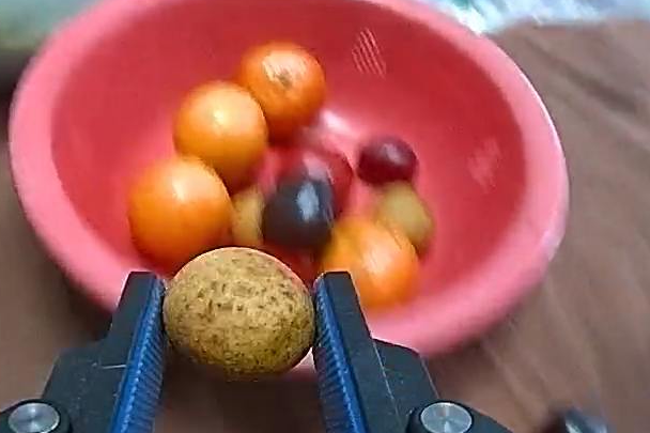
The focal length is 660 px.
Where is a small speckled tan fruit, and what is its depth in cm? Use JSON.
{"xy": [240, 315], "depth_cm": 10.7}
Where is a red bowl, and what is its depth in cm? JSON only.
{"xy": [88, 125], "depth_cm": 24.5}
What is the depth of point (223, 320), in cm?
10.7
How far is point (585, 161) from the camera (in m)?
0.301
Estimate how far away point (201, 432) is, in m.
0.197
